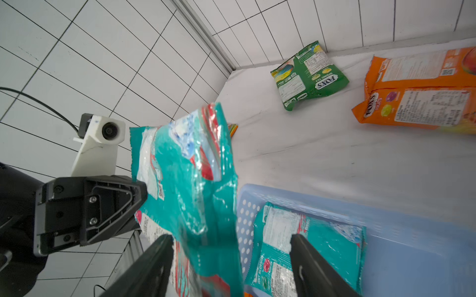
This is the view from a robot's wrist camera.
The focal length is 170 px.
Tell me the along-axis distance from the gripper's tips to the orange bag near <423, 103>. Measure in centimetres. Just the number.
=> 17.5
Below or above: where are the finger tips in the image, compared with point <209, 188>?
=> below
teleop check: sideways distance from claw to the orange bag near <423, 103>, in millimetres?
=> 268 right
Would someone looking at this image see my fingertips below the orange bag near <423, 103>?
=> yes
